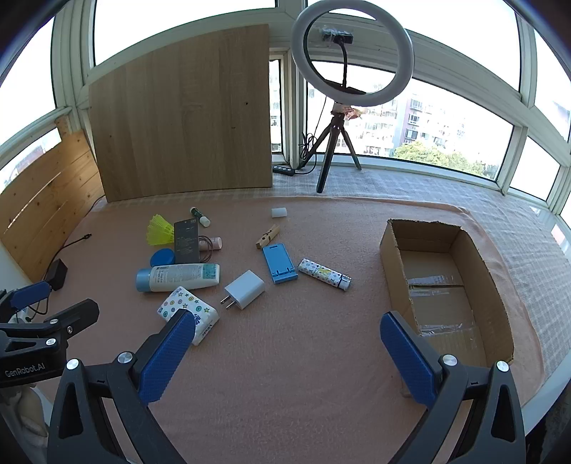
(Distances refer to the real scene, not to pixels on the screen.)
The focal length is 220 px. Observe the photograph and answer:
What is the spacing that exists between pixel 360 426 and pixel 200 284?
0.28 meters

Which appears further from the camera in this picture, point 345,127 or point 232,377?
point 345,127

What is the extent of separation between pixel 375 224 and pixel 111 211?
70.3 cm

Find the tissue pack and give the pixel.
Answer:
(191, 307)

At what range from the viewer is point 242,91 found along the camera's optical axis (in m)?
0.39

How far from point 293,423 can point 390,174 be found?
644 mm

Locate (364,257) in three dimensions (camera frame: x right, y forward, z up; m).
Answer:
(0.131, 0.354, -0.016)

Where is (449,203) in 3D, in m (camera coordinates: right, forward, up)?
(0.451, 0.482, 0.122)

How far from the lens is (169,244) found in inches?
15.22

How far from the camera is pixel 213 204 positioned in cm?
47.4

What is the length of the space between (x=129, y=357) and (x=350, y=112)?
57.4 centimetres

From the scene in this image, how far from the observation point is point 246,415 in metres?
0.19

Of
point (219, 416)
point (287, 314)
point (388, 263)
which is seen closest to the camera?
point (219, 416)

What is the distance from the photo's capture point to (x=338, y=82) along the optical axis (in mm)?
373

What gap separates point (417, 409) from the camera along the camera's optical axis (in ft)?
0.58

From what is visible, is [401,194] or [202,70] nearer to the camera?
[202,70]

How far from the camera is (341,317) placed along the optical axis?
279 mm

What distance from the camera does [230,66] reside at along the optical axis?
1.139 feet
